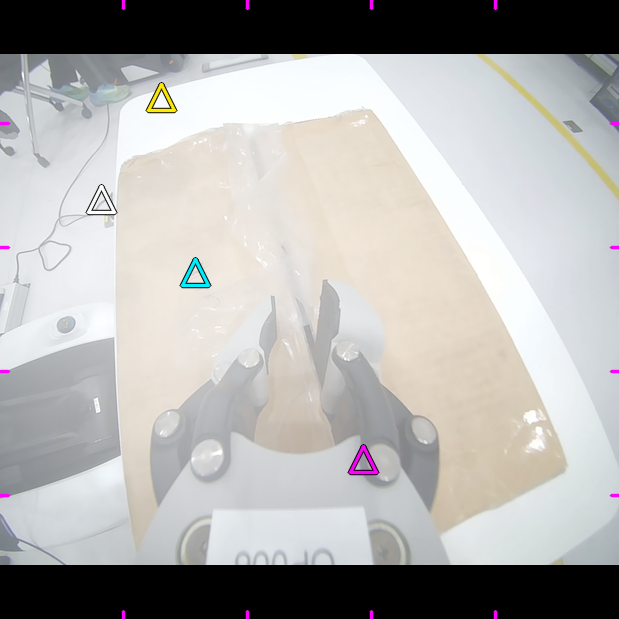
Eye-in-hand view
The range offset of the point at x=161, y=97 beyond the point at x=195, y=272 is 12.8 inches.
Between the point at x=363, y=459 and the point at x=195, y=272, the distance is 5.8 inches.
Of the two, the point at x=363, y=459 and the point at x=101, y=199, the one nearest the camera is the point at x=363, y=459.
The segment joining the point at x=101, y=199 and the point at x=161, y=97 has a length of 38.9 inches.
